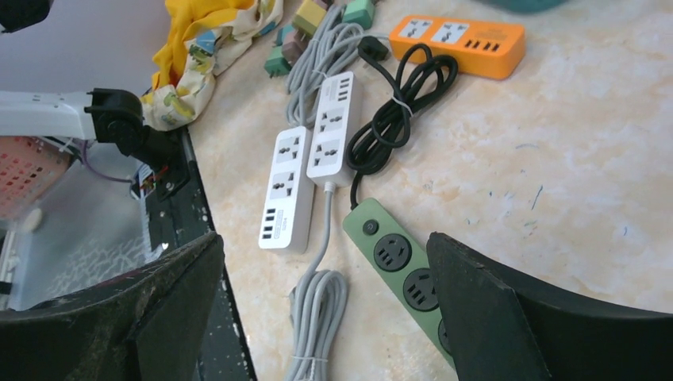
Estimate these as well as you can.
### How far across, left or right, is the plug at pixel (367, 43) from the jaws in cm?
4.7 centimeters right.

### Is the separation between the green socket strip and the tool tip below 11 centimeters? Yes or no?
No

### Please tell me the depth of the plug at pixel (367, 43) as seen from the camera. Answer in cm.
Its depth is about 46.2 centimeters.

